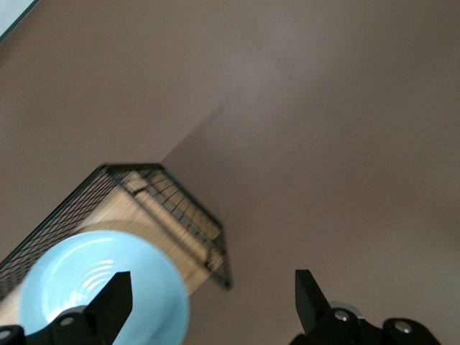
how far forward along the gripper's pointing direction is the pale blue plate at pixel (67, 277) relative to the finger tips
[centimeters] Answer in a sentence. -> The fingertips would draw level with the pale blue plate after a forward move of 11.9 centimeters.
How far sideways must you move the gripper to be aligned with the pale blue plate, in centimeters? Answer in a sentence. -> Seen from the wrist camera, the pale blue plate is offset from the fingertips by 15.9 centimeters left.
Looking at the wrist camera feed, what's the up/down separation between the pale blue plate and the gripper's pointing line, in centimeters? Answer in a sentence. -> From the hand camera's perspective, the pale blue plate is offset from the gripper centerline by 6.2 centimeters down.
